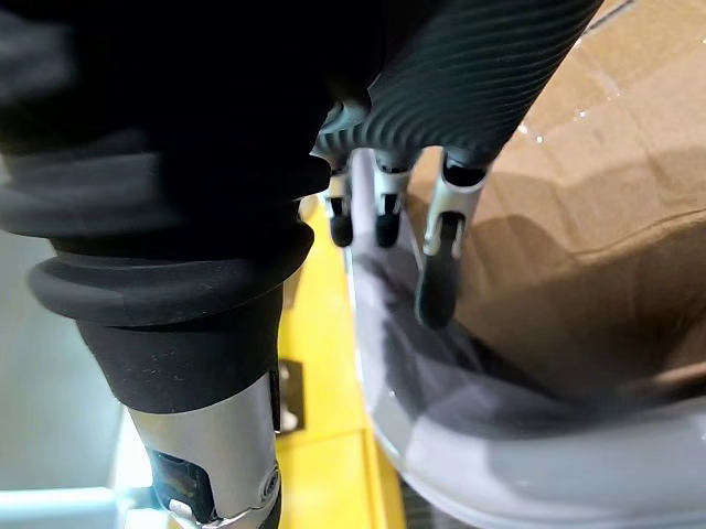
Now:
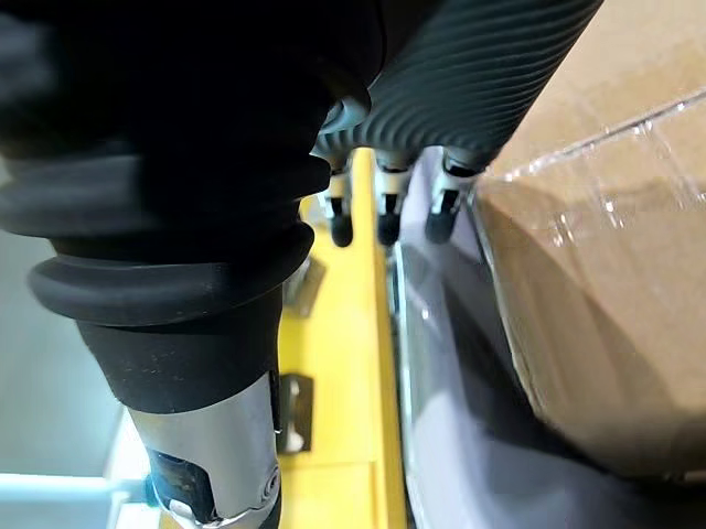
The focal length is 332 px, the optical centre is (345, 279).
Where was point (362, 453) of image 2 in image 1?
[353, 423]
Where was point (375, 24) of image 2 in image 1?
on the gripper
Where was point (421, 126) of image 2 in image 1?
on the gripper
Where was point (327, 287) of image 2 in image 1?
[306, 279]
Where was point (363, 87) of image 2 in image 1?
on the gripper
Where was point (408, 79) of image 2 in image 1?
on the gripper
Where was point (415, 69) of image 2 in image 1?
on the gripper
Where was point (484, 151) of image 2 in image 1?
on the gripper
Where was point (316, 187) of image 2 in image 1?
on the gripper
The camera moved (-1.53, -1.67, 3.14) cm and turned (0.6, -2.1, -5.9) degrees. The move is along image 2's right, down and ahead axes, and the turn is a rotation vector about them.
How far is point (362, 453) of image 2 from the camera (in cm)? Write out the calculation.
Match in image 1: (353, 423)
Lens distortion: small
With the camera's turn undone = (353, 423) rotated by (-0.6, 2.1, 5.9) degrees = (350, 428)
Disparity in y = 428 - 453 = -25 px
Pixels from centre = 428 - 279 = 149 px
Depth = (focal length × move down - pixels from centre × move ahead) / disparity = (332 × (-1.67) - 149 × 3.14) / (-25) = (-554.44 - 467.86) / (-25) = -1022.3 / (-25) = 40.9 cm
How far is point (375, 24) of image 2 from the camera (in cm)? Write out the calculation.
Match in image 1: it moves with the camera, so can't triangulate
Estimated depth ≈ 4.9 cm
